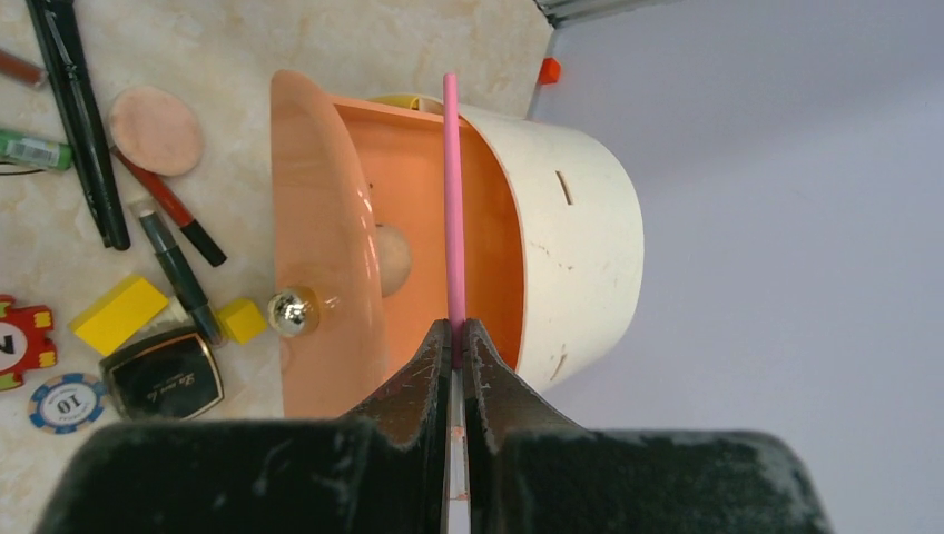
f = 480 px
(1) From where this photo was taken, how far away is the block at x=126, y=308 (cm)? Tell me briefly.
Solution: The camera depth at the block at x=126, y=308 is 31.4 cm.
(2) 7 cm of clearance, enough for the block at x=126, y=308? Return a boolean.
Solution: True
